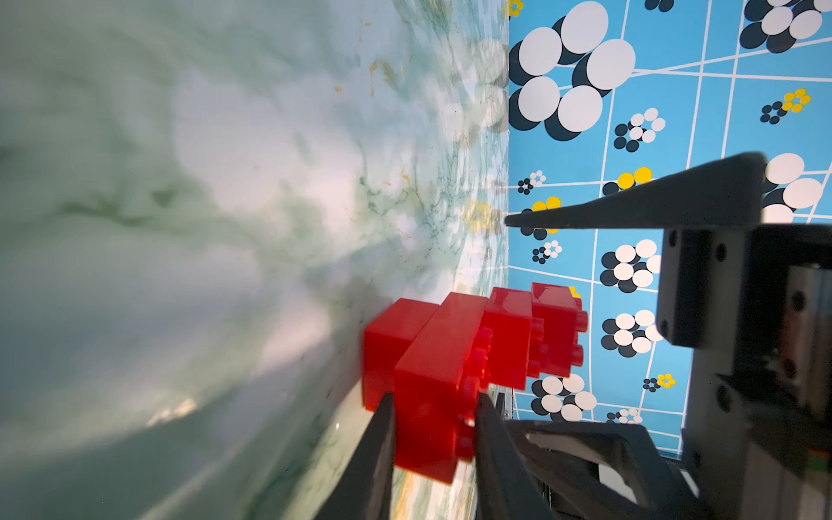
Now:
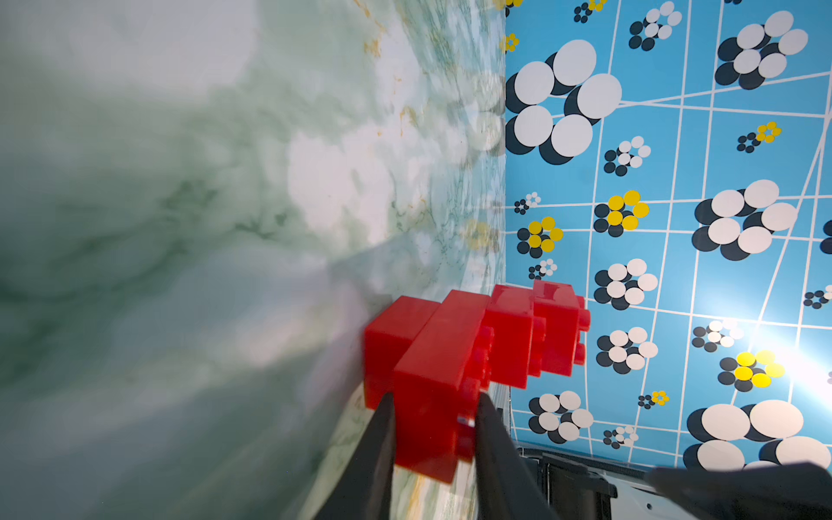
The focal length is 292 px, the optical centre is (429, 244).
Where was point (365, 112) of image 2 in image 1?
[314, 59]
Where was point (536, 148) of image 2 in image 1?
[541, 123]
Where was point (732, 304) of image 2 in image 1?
hidden
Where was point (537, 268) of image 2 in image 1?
[541, 250]
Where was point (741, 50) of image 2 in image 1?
[771, 7]
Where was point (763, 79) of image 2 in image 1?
[794, 41]
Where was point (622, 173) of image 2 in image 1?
[634, 148]
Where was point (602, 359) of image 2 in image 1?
[606, 342]
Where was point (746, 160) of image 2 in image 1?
[770, 132]
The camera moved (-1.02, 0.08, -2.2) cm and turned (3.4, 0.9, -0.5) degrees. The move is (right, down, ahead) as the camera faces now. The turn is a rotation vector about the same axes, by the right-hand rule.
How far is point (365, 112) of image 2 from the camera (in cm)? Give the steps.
Match in image 1: (314, 59)
Lens distortion: small, but non-square pixels can throw off triangulation
Estimated depth ≈ 10.8 cm
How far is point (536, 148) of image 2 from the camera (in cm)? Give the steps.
Match in image 1: (541, 123)
Lens distortion: small
With the camera's turn undone = (541, 123) rotated by (-3.4, -0.9, 0.5) degrees = (534, 144)
Disparity in y = 144 − 148 = -4 px, too small to triangulate
Estimated depth ≈ 62.8 cm
